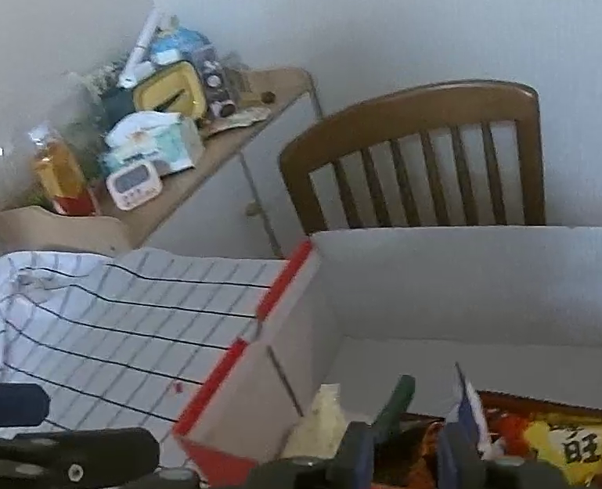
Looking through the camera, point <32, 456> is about 140 mm away.
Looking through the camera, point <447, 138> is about 1008 mm away.
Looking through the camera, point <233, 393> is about 378 mm away.
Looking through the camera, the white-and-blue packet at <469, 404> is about 290 mm away.
